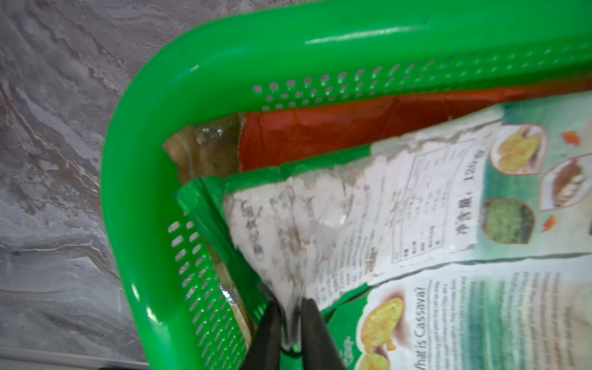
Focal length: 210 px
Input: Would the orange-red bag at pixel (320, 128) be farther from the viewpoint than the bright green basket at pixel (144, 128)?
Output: Yes
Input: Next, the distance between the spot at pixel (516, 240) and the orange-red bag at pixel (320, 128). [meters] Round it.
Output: 0.13 m
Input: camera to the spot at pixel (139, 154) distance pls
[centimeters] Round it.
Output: 8 cm
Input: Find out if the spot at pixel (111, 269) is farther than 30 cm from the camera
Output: No
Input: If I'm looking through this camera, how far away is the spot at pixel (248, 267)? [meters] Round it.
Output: 0.09 m
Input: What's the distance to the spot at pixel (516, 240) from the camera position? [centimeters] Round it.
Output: 12 cm
